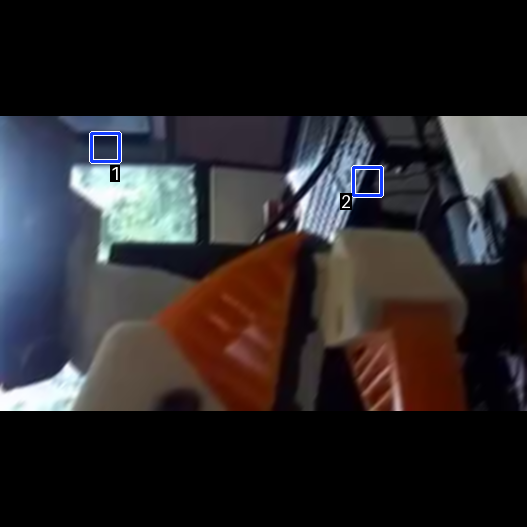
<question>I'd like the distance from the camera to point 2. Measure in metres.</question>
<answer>0.98</answer>
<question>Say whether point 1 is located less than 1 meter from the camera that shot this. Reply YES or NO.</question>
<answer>NO</answer>
